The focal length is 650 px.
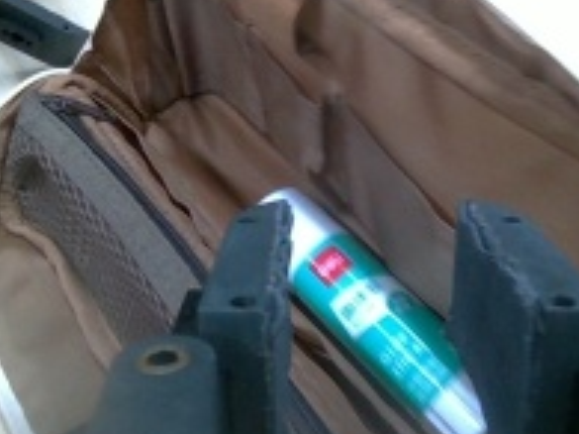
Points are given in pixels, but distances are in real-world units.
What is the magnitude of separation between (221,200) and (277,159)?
0.093 ft

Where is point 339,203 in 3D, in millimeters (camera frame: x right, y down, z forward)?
(16, -4, 198)

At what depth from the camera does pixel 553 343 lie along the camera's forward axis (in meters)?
0.07

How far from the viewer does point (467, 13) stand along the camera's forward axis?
127 mm

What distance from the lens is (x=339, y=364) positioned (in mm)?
169

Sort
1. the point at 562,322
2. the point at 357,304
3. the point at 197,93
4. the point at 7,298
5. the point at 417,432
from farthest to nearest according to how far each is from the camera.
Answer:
the point at 197,93
the point at 7,298
the point at 357,304
the point at 417,432
the point at 562,322

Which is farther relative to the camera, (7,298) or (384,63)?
(7,298)

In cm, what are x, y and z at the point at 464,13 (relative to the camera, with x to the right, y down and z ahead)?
(3.5, -4.1, 12.8)

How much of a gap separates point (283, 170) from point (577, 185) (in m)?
0.13

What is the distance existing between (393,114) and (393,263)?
1.75 inches

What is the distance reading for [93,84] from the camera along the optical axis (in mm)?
247

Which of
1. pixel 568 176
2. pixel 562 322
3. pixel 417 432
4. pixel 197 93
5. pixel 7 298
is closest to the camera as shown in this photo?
pixel 562 322

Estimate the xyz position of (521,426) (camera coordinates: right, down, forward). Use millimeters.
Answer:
(28, 25, 75)

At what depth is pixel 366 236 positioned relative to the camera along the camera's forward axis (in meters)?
0.19

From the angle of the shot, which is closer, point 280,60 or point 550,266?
point 550,266

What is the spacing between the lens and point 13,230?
0.23m

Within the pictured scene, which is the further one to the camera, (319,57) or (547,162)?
(319,57)

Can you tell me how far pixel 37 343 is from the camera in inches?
8.44

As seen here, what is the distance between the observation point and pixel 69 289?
0.708 feet

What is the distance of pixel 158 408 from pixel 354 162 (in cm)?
13.0

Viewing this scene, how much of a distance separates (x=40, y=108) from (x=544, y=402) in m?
0.19

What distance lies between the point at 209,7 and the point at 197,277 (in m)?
0.10

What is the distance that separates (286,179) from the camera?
0.758 ft
